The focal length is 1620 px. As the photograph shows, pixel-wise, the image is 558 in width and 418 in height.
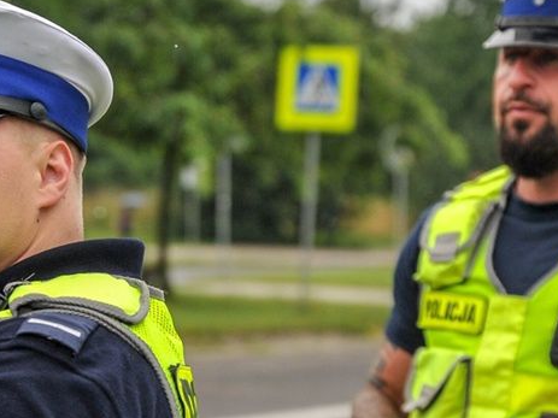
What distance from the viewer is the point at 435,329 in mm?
3392

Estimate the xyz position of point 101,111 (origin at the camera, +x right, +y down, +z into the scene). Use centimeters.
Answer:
(-24, -13, 220)

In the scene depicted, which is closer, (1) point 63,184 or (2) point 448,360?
(1) point 63,184

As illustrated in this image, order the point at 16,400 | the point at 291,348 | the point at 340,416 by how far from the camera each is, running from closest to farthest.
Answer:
the point at 16,400, the point at 340,416, the point at 291,348

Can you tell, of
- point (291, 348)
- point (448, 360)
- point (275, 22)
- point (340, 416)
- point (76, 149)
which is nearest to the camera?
point (76, 149)

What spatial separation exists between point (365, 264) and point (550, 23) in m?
37.4

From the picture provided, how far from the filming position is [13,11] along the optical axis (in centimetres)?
201

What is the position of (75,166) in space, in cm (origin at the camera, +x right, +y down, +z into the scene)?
(-26, -5, 207)

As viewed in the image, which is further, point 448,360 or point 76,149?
point 448,360

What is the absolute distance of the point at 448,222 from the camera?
3438 millimetres

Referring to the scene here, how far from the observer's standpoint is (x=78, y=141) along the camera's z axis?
2076 millimetres

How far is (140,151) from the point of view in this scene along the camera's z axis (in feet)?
70.9

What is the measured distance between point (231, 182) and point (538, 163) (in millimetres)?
38192

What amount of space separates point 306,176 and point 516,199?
17853 millimetres

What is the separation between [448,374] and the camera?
10.8 feet

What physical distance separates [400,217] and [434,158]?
22603mm

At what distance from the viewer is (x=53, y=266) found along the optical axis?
6.57 feet

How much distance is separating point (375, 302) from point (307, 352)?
24.0 feet

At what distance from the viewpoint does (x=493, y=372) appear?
323cm

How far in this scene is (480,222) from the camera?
3.39 meters

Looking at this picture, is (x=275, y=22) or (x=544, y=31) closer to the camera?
(x=544, y=31)

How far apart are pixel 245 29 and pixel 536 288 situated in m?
19.7

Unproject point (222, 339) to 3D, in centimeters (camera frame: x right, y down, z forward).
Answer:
(-66, 152, 1891)
